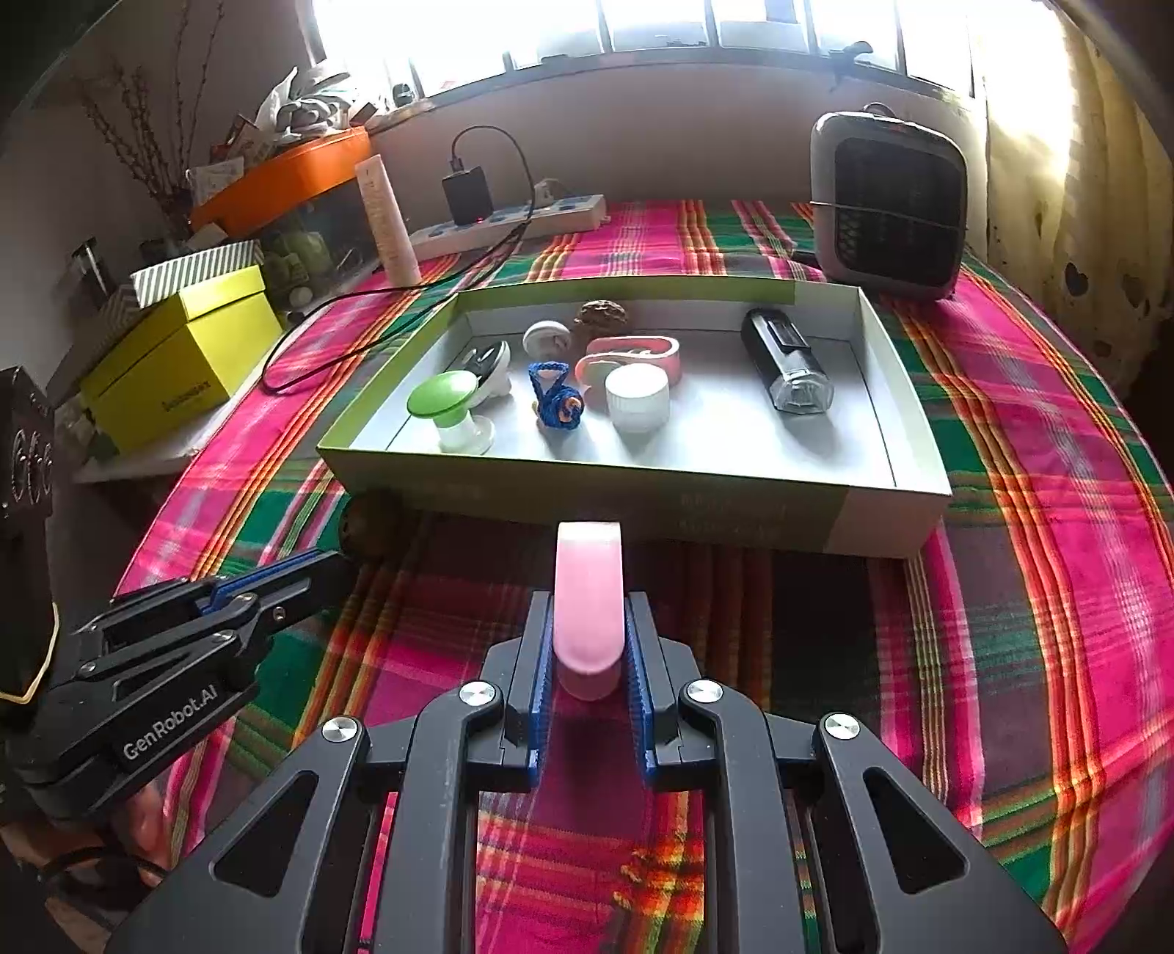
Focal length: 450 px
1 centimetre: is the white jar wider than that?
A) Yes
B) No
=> A) Yes
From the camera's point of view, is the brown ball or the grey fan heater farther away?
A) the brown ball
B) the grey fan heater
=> B) the grey fan heater
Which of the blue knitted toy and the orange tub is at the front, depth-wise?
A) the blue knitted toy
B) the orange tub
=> A) the blue knitted toy
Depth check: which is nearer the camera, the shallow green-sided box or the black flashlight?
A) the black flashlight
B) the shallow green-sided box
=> B) the shallow green-sided box
